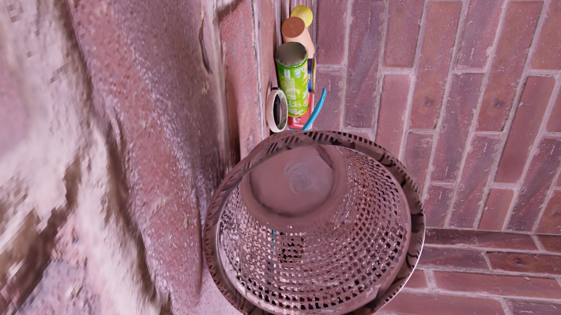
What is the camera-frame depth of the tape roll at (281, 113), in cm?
81.1
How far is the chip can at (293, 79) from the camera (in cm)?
94.9
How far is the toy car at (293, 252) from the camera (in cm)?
117.8
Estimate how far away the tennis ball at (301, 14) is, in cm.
115.4
